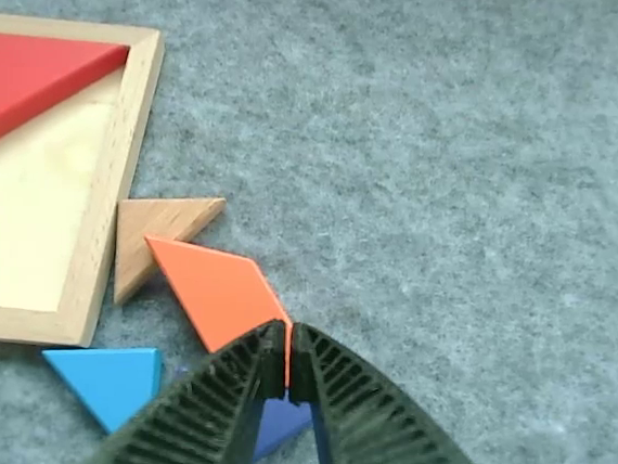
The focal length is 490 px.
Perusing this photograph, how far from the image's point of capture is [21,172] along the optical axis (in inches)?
6.84

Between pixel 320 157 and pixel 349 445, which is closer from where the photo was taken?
pixel 349 445

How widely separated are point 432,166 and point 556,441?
0.100 meters

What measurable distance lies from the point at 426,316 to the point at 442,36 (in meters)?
0.121

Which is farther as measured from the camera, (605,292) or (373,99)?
(373,99)

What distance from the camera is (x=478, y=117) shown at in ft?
0.633

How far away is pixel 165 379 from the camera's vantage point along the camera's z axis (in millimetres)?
152

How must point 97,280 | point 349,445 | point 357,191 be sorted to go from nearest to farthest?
point 349,445 → point 97,280 → point 357,191

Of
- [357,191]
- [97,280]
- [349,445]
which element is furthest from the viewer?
[357,191]

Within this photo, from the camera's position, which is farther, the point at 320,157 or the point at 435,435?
the point at 320,157

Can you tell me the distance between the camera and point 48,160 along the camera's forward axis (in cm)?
17.6

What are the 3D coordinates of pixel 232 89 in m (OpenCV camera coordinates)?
(-0.030, -0.056, 0.194)

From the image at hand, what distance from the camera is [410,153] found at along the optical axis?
0.609 feet

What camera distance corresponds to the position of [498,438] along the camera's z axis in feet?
0.486

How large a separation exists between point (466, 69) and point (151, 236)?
0.463 feet

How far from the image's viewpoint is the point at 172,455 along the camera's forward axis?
8.1cm

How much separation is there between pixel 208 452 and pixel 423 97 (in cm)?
15.8

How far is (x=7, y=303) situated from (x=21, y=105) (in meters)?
0.070

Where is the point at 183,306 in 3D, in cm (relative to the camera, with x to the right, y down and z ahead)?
(-3.7, 2.2, 14.6)

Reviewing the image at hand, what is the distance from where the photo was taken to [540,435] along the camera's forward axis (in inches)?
5.85

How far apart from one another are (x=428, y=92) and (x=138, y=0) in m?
0.127

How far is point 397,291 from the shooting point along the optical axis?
6.48 inches

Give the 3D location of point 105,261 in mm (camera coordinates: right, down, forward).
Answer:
(-66, 10, 161)
